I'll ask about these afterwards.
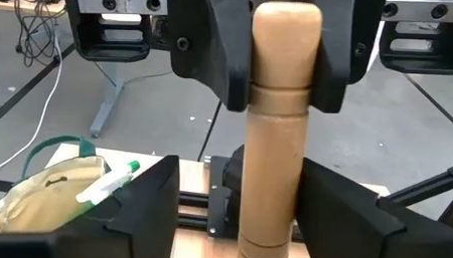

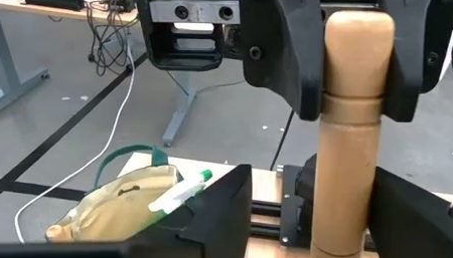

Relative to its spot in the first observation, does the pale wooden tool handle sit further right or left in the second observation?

right

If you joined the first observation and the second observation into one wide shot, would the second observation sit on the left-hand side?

yes

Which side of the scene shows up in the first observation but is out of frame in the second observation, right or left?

right

